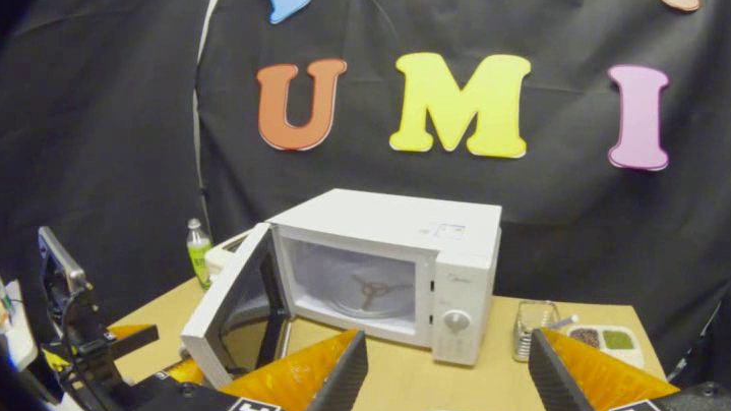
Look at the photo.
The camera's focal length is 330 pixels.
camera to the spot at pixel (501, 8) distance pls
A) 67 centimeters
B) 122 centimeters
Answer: A
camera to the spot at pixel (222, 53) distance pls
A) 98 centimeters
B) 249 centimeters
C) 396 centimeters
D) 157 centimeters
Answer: A
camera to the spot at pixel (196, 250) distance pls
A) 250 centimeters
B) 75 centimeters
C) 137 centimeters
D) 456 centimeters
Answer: B
